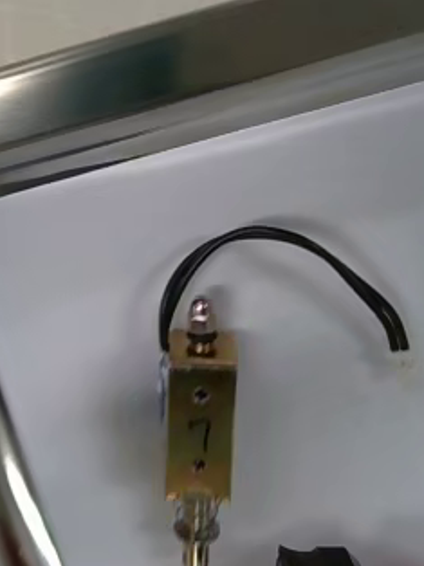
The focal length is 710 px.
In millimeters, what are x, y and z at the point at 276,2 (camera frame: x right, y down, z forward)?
(10, -41, 104)

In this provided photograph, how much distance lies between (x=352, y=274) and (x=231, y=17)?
0.207 ft

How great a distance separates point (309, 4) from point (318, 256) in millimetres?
56

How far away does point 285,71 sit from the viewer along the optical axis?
0.11 m

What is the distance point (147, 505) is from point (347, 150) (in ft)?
0.29

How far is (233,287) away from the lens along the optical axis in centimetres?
14.7

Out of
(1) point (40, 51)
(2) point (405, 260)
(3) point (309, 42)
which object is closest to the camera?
(3) point (309, 42)

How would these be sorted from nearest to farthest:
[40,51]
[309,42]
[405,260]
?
1. [309,42]
2. [40,51]
3. [405,260]

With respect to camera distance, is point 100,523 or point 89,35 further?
point 100,523

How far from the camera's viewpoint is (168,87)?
10.6cm

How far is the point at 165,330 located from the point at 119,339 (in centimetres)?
1.0

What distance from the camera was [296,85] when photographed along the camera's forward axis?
0.395ft

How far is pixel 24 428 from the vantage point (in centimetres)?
15.0

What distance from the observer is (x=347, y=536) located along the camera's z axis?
168mm

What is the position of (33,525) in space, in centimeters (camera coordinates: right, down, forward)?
(-4.0, 5.4, 15.7)

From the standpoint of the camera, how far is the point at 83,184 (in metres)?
0.14

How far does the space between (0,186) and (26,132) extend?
29 millimetres

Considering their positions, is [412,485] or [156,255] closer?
[156,255]

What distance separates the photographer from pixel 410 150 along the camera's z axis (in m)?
0.14

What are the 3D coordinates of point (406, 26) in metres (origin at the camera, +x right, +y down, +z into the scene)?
(0.029, -0.039, 0.108)

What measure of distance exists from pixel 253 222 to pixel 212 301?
0.060 ft

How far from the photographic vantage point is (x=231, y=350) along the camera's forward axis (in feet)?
0.46
